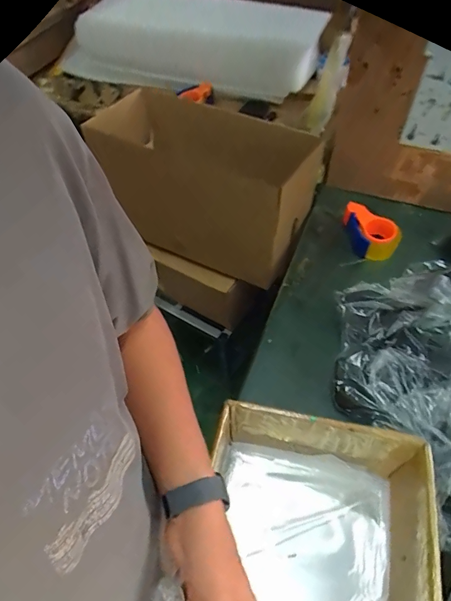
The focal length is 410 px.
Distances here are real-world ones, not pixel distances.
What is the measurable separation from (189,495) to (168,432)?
0.196 ft

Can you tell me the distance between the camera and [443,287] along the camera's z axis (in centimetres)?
75.3

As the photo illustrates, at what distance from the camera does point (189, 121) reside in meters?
1.22

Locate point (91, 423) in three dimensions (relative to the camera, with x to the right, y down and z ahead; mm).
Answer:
(-82, 75, 246)

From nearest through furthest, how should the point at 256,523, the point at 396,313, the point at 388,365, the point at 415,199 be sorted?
1. the point at 256,523
2. the point at 388,365
3. the point at 396,313
4. the point at 415,199

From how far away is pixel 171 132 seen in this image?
1254mm

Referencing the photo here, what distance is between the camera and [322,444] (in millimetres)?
635

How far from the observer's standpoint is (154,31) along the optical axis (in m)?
1.47

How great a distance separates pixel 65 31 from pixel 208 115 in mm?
716

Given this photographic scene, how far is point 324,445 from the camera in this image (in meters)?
0.63

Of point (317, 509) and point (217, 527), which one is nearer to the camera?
point (217, 527)

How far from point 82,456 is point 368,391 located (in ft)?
2.08

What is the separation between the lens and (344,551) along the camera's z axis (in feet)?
2.08

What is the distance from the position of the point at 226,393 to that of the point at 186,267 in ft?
1.78

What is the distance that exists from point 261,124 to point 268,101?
337 mm

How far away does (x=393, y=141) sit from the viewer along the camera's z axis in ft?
3.45

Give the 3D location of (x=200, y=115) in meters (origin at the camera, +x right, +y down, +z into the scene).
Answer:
(-0.072, -0.534, 1.196)

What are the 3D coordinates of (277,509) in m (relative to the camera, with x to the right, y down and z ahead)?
(0.087, 0.355, 0.675)

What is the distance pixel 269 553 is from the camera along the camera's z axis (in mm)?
651

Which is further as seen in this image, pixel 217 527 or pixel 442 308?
pixel 442 308

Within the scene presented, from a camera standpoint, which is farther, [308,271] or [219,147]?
[219,147]

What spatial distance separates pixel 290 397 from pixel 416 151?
640 mm

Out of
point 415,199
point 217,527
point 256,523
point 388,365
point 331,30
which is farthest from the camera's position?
point 331,30
